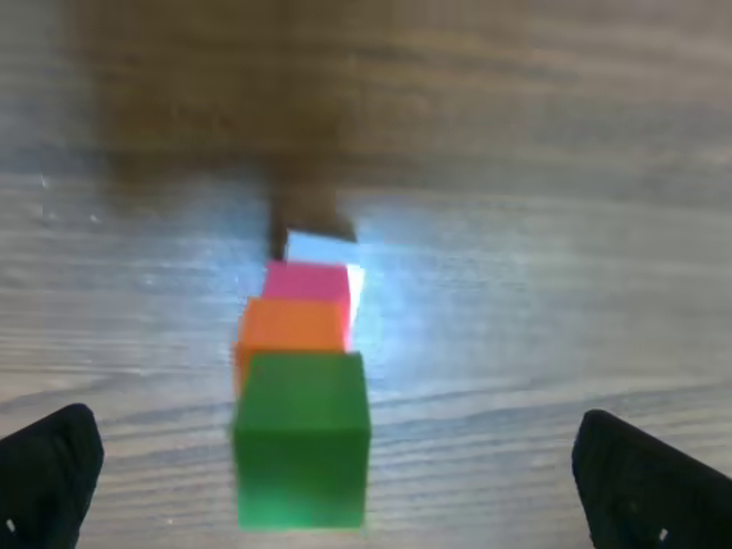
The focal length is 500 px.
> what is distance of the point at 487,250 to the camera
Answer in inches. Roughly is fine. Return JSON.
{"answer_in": 8}
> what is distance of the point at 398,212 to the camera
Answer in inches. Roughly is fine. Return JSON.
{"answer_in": 7}
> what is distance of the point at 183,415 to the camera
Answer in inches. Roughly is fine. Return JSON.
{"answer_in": 8}
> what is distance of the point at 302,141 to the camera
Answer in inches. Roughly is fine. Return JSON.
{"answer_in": 7}
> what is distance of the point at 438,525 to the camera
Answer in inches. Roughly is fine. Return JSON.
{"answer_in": 9}
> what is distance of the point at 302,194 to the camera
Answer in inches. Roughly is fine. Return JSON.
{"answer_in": 7}
